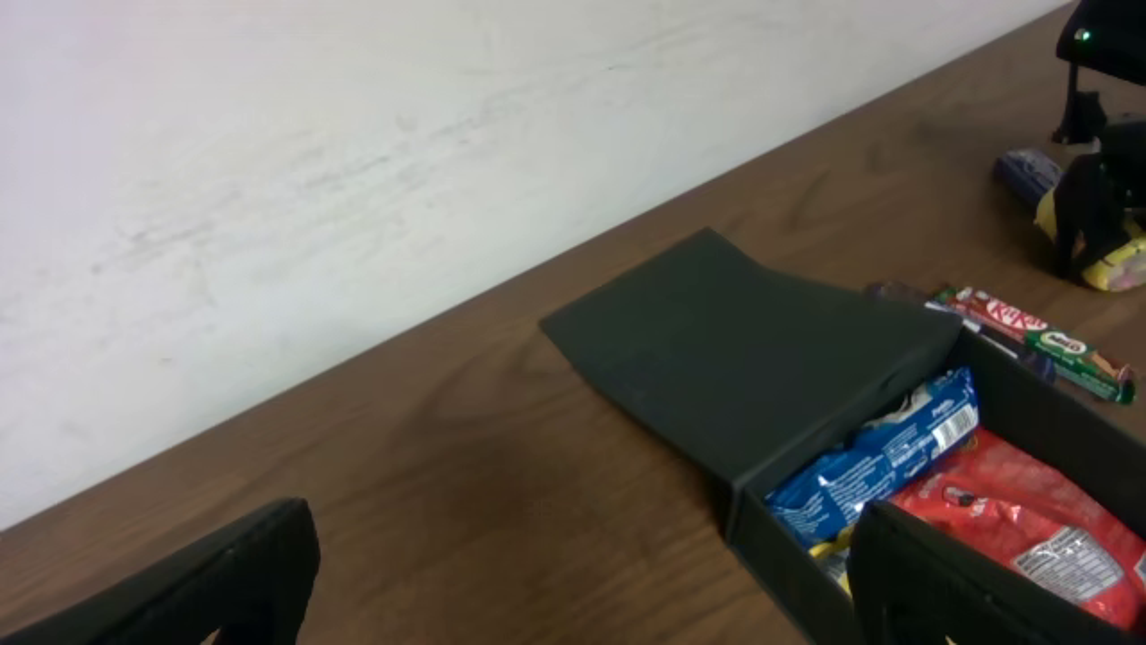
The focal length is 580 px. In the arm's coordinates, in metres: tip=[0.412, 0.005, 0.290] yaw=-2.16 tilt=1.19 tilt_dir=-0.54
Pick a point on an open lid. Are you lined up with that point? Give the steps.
Open lid: pixel (735, 350)
Spot straight below the gripper: below the image
Gap right in the image: about 0.092 m
Gap up in the image: about 0.244 m
Image right, in the arm's axes = (cos(yaw), sin(yaw)) = (cos(-2.16), sin(-2.16)) = (-0.556, -0.831)
Image up, in the arm's axes = (-sin(yaw), cos(yaw)) = (0.831, -0.556)
Move = gap right * image right + gap up * image up = 0.092 * (-0.556, -0.831) + 0.244 * (0.831, -0.556) = (0.152, -0.212) m
New position = tip + move = (0.412, 0.005) + (0.152, -0.212) = (0.564, -0.207) m
Distance to move = sqrt(0.152^2 + (-0.212)^2) = 0.261 m
Lined up (within 0.02 m)? 0.261 >= 0.02, so no
